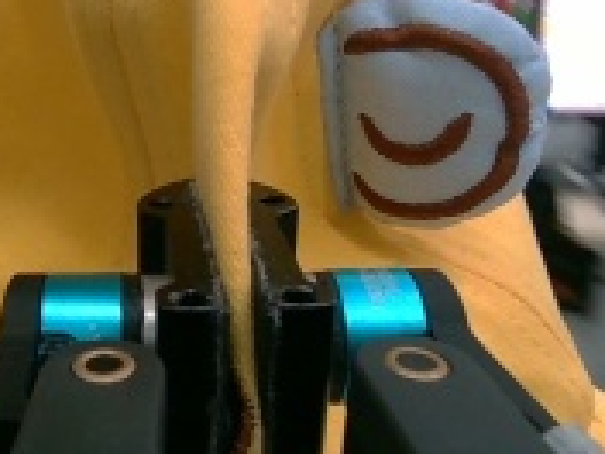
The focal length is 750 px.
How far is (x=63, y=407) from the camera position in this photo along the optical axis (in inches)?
2.48

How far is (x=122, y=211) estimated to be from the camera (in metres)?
0.155

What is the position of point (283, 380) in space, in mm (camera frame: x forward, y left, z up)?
(82, 2, -16)

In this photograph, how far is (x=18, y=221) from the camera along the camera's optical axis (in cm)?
15.4

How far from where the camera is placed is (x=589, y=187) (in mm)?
1677

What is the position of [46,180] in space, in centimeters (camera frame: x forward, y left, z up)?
(15.4, 5.5, 1.0)

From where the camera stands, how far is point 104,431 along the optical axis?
0.061m

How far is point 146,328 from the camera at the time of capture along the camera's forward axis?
83 mm

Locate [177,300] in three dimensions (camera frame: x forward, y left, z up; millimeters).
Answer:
(84, 14, -8)

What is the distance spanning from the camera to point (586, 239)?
4.529ft

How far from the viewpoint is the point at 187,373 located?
8.3 cm

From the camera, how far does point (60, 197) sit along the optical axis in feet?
0.507
